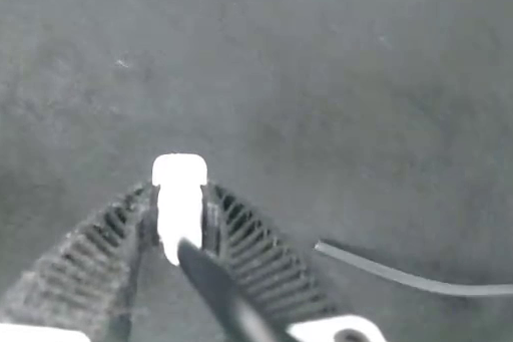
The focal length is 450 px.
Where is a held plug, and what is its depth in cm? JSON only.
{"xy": [179, 191], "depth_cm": 12.2}
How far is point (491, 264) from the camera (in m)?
0.198
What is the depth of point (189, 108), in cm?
18.4
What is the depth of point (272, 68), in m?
0.184
